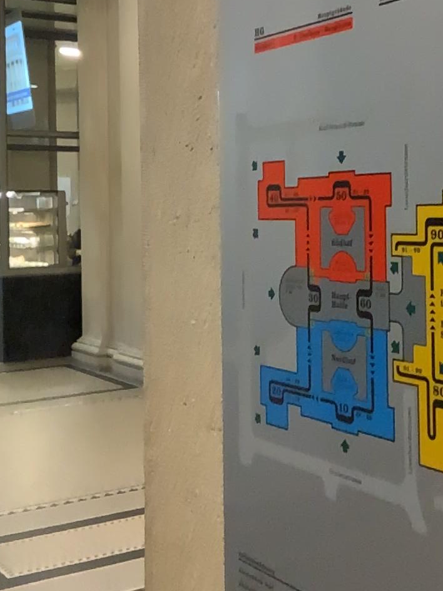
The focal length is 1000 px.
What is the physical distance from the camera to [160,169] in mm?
1130

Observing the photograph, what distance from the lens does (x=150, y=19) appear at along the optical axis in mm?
1126

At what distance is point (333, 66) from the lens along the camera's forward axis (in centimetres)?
82

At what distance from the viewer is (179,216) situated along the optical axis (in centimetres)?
110

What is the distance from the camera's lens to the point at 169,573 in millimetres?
1172

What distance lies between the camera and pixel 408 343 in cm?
76

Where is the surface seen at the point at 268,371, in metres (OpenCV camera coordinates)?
(0.04, 0.07, 0.94)

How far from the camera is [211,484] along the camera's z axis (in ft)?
3.51

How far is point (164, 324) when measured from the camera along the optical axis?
1.14 m

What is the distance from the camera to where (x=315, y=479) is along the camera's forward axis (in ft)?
2.90

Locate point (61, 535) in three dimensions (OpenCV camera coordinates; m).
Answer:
(-0.76, 1.15, 5.03)

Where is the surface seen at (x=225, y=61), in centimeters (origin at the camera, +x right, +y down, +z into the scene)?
(0, -23, 97)
